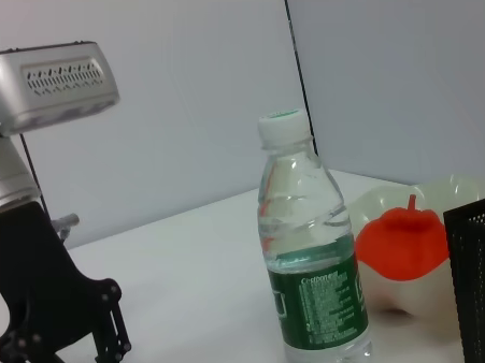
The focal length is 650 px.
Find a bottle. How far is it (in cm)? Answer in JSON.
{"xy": [303, 222], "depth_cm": 39.9}
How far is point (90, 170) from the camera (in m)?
0.88
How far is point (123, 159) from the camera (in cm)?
89.6
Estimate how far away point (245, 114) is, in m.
0.96
